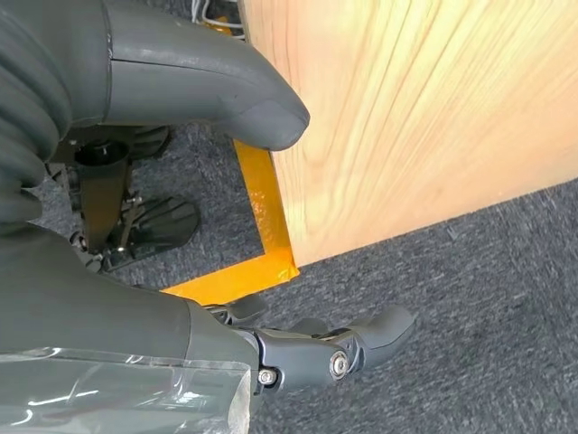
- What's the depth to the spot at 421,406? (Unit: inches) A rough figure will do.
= 28
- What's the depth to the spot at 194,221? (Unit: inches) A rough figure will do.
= 31
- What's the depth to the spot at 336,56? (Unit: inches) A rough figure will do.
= 6
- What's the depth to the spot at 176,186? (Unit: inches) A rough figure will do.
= 32
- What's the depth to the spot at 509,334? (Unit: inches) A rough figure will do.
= 29
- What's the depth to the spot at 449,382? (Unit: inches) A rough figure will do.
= 28
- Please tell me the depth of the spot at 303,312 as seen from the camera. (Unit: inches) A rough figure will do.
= 30
